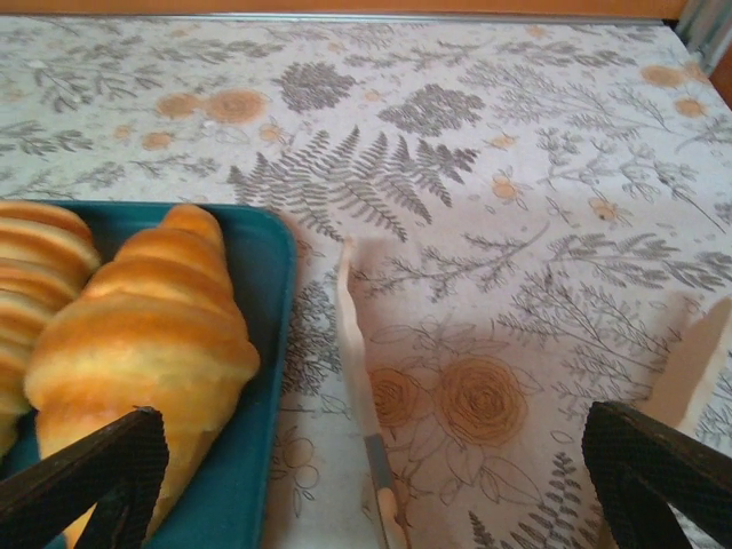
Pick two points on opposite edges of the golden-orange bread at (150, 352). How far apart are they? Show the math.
Actual size ~ 7.0 cm
Opposite edges: (77, 299), (232, 413)
Size in pixels = sqrt((232 - 77)**2 + (413 - 299)**2) = 192 px
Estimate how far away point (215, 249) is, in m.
0.201
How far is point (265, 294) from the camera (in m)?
0.216
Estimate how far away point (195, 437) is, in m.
0.154
